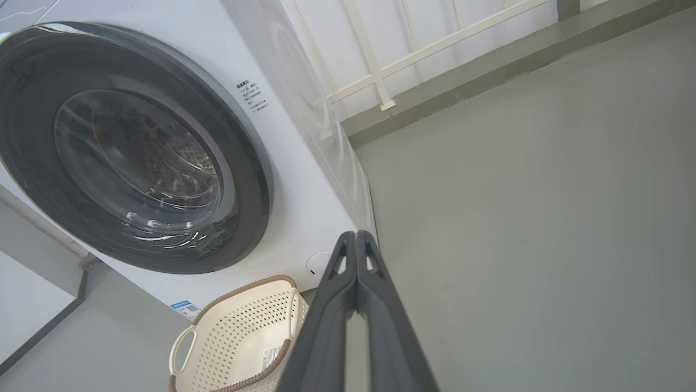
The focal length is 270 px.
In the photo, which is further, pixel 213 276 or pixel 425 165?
pixel 425 165

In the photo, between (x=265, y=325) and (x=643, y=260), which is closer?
(x=643, y=260)

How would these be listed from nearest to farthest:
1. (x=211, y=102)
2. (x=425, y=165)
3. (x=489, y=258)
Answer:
(x=211, y=102)
(x=489, y=258)
(x=425, y=165)

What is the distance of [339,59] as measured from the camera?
3.629ft

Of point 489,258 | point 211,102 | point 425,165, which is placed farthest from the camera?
point 425,165

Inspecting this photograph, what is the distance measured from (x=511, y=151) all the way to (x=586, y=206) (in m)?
0.28

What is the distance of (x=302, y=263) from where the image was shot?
609mm

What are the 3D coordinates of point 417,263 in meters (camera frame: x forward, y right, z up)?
(0.606, 0.163, -0.158)

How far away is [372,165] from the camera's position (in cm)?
106.3

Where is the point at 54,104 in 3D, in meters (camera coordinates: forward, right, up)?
(0.392, -0.449, 0.137)

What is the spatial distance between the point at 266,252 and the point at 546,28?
142.5 cm

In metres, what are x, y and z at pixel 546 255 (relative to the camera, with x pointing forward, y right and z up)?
(0.488, 0.374, -0.114)

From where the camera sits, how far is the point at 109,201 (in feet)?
1.71

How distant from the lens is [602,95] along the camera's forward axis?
759 mm

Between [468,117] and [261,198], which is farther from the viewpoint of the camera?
[468,117]

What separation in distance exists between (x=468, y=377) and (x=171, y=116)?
0.61 meters

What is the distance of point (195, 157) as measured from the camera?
473 mm

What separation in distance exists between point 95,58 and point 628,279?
0.83 m

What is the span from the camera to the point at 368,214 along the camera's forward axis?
0.70m

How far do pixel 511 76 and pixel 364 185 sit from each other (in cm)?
81.3

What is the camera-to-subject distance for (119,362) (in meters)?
0.81

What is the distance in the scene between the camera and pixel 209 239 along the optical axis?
1.729ft

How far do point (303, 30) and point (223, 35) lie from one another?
2.658ft
